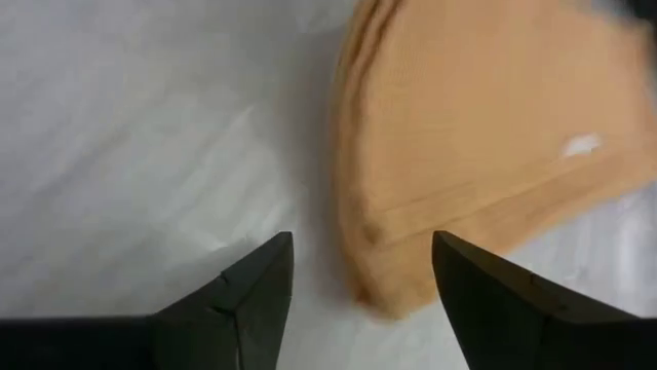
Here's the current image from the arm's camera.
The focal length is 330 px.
distance from camera to the thin orange-tan cloth towel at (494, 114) (millimeters): 236
lateral correction for the thin orange-tan cloth towel: right
the thin orange-tan cloth towel vertical alignment error from the gripper axis, hand camera (millimeters; use signs: + is down): -21
